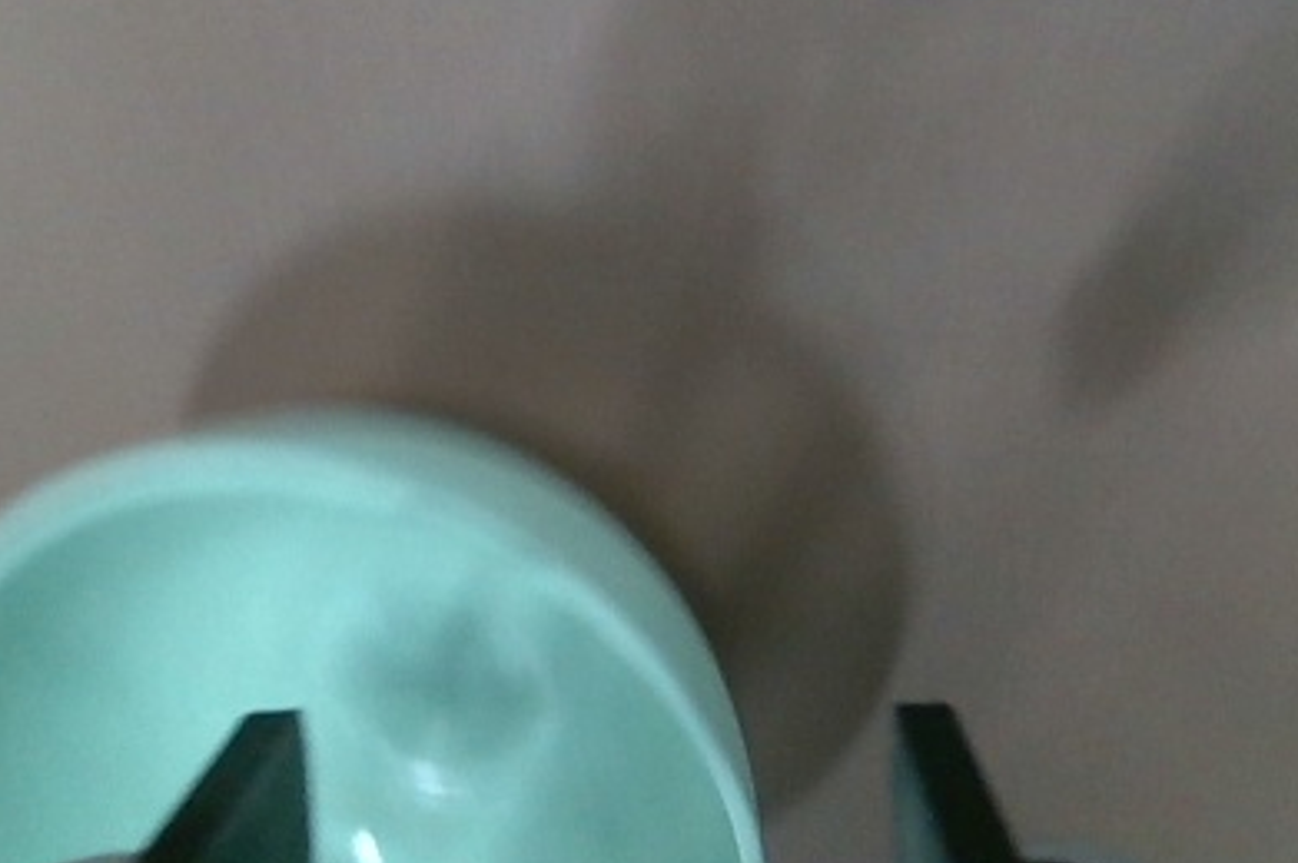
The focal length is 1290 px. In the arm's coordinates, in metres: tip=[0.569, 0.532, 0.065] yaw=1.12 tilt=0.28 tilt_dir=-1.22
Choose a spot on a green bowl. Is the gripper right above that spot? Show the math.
Green bowl: at (536, 834)
Going straight down, the gripper lands at: (637, 657)
Error right in the picture ≈ -0.026 m
Error up in the picture ≈ -0.057 m
Picture right, in the arm's axes = (cos(yaw), sin(yaw)) = (cos(1.12), sin(1.12)) = (0.436, 0.900)
Picture up, in the arm's axes = (-sin(yaw), cos(yaw)) = (-0.900, 0.436)
Move = error right * picture right + error up * picture up = -0.026 * (0.436, 0.900) + (-0.057) * (-0.900, 0.436) = (0.040, -0.048) m
New position = tip + move = (0.569, 0.532) + (0.040, -0.048) = (0.609, 0.484) m
Length of the move = sqrt(0.040^2 + (-0.048)^2) = 0.062 m
Lined up (within 0.02 m)? 0.062 >= 0.02, so no
